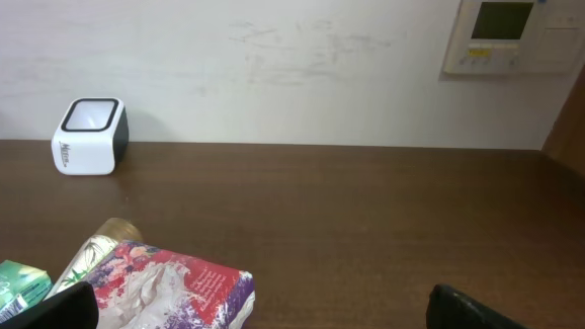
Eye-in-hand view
### If you want to line up with the green packet near (12, 288), is it a left or a right move?
Left.

### Is the gripper going to be short of the green packet near (12, 288) even after moving 30 centimeters in the direction it points? True or false?
False.

